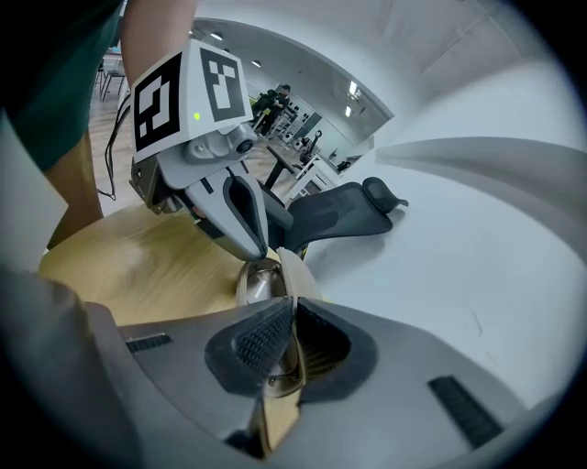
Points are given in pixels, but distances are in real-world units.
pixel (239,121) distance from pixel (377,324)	6.5 inches
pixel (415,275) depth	15.0 inches
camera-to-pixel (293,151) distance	175.8 inches
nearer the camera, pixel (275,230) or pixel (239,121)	pixel (239,121)
